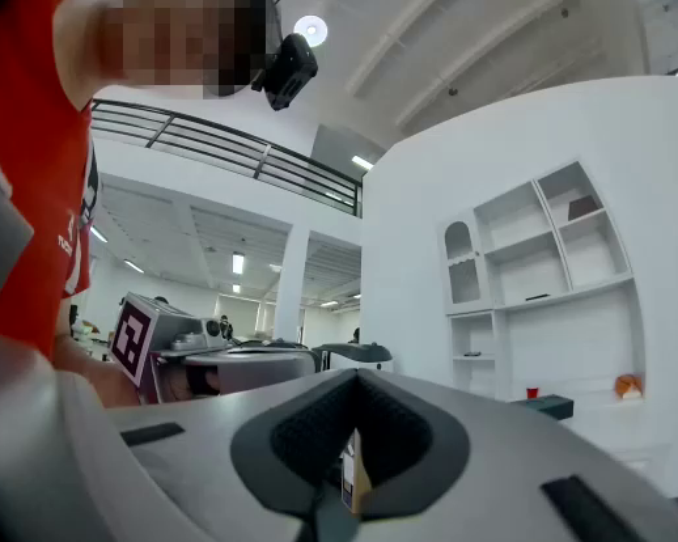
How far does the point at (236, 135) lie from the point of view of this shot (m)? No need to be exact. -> Approx. 2.12m.
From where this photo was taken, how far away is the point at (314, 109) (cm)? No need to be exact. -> Approx. 296cm.
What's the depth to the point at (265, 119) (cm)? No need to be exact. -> Approx. 256cm.
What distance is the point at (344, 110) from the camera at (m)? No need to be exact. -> Approx. 3.17m.
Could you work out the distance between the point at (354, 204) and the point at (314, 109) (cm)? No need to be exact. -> Approx. 214cm.
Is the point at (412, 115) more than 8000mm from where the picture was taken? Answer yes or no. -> No.
